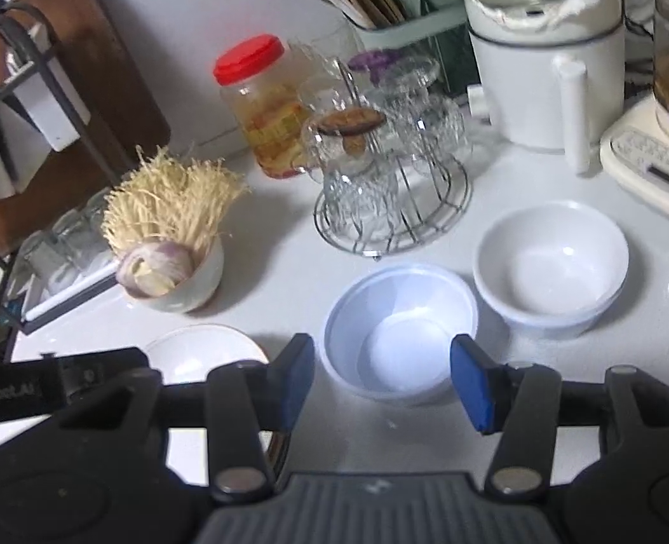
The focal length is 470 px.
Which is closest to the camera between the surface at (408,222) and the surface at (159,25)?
Pretty sure it's the surface at (408,222).
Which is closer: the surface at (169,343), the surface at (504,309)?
The surface at (504,309) is nearer.
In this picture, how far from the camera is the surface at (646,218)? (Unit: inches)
14 inches.
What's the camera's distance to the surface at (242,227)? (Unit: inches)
Its depth is about 22 inches.
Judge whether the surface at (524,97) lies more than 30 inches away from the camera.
No
